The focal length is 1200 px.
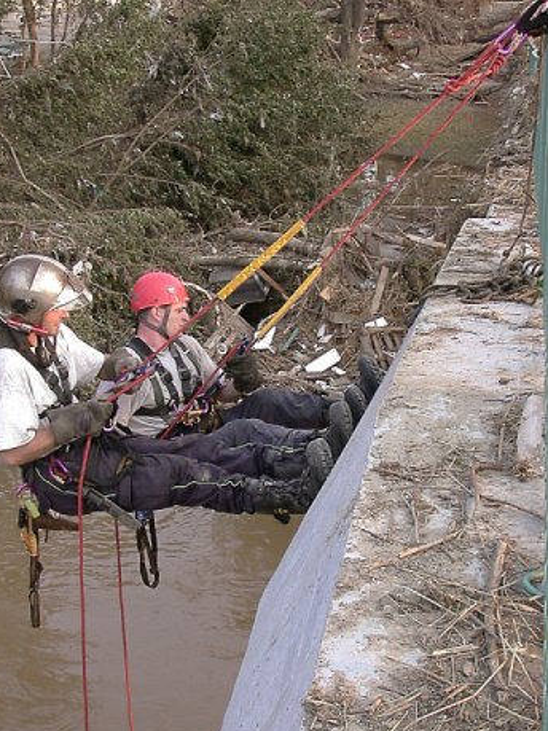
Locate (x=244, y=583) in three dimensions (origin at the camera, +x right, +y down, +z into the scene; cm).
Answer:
(-28, 204, 1121)

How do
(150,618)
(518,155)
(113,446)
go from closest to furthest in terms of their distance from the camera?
(113,446)
(150,618)
(518,155)

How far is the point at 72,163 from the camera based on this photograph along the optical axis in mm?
17487

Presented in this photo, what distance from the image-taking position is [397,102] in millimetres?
26610

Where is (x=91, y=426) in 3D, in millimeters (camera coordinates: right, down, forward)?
(-886, 294, 5829)

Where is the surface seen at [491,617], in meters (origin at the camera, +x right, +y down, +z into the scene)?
(0.73, 0.85, 4.06)

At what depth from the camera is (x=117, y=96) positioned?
58.9 feet

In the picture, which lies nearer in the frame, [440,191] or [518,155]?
[518,155]

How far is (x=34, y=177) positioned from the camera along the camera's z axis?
56.8 feet

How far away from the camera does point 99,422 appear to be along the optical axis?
19.2 feet

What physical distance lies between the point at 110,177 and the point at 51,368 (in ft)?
39.3

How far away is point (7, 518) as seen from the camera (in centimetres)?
1208

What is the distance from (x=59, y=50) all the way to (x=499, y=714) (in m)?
16.5

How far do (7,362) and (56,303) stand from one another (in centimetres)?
39

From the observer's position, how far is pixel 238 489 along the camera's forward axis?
619 centimetres

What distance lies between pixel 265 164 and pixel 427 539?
45.9 feet

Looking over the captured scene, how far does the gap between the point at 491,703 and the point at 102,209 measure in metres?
14.5

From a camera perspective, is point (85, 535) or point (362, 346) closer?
point (85, 535)

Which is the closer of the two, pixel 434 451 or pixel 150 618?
pixel 434 451

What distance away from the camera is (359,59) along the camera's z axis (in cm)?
2776

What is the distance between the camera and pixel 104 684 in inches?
375

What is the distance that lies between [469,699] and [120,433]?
3072 millimetres

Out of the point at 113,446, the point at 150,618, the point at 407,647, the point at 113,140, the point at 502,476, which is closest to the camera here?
the point at 407,647
